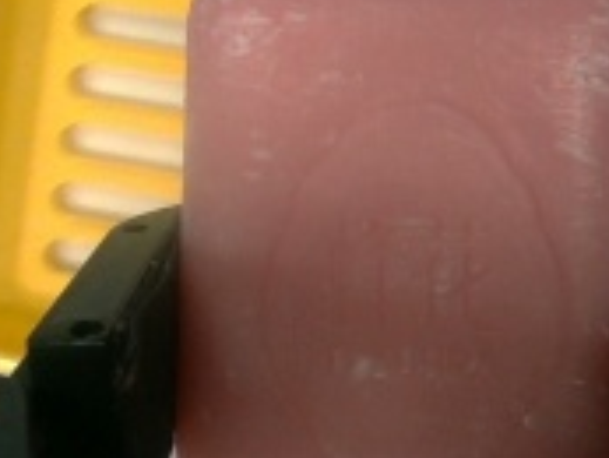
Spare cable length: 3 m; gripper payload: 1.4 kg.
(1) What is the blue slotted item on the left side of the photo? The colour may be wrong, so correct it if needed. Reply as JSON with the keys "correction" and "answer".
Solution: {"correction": "The slotted item is yellow, not blue.", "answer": "It looks like a yellow slatted dish or tray."}
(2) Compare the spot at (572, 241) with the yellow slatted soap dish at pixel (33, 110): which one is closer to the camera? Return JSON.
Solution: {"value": "spot at (572, 241)"}
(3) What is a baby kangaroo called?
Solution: A joey
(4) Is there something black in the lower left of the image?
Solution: Yes, there is.
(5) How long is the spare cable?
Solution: 3 m
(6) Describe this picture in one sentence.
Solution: A close-up shows a pink block with a faint oval outline pressed into its face, next to a black gripper part and a yellow slotted item.
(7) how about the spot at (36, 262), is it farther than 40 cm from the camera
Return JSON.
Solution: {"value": false}
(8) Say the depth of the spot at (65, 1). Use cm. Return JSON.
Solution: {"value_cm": 21.9}
